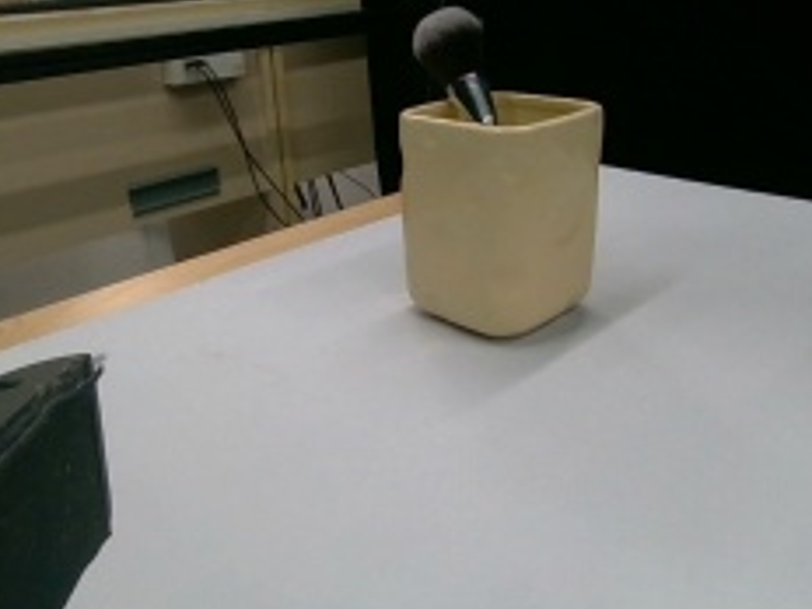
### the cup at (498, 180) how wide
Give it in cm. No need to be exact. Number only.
10

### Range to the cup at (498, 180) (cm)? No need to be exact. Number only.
35

